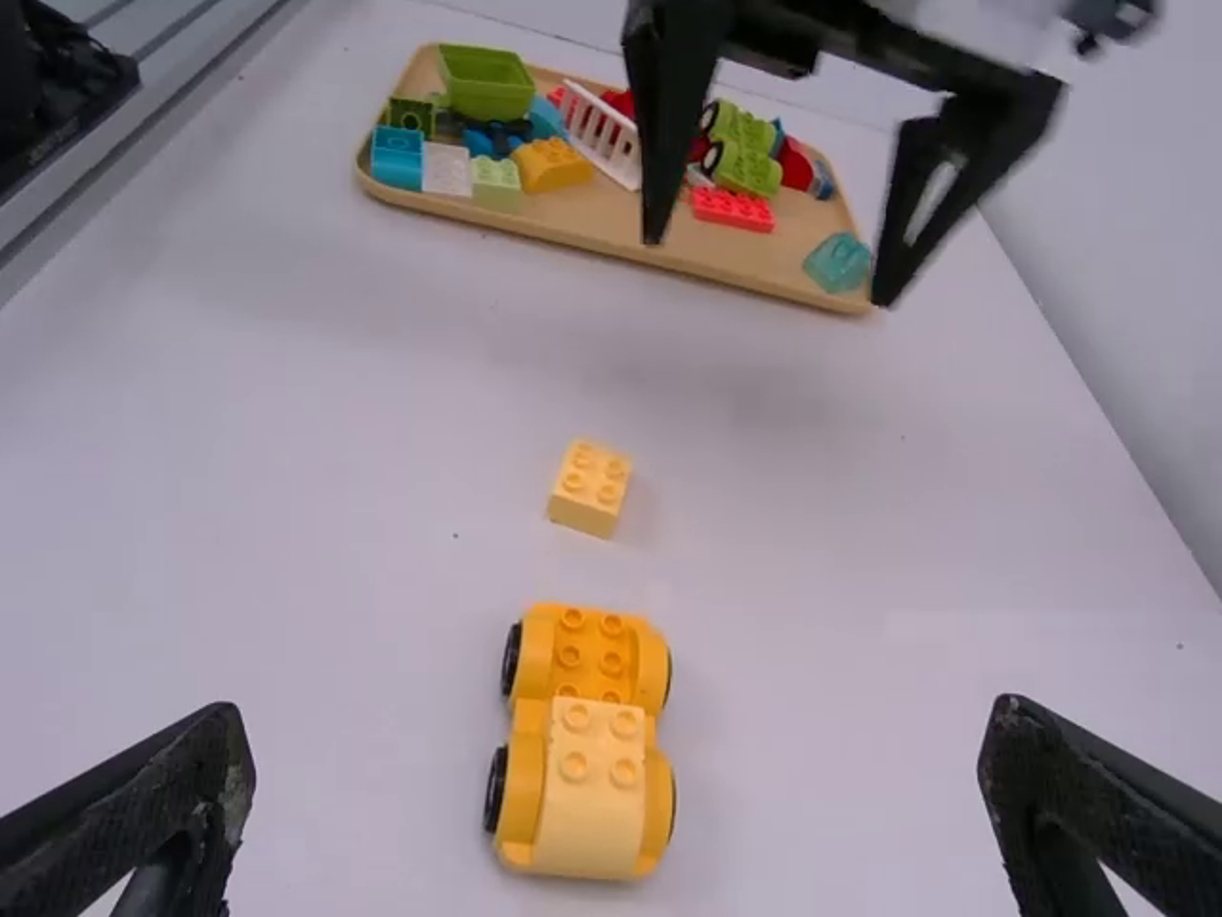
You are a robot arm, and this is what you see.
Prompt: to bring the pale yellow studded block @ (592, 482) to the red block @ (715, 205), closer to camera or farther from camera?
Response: Farther

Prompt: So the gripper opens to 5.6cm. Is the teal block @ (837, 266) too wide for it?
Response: No

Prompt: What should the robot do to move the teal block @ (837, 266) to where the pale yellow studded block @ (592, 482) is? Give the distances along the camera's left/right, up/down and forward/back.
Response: 17.0cm left, then 15.1cm down, then 19.6cm back

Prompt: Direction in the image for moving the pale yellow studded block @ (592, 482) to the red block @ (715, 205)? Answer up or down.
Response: Up

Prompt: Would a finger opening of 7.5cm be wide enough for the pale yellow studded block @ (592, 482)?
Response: Yes

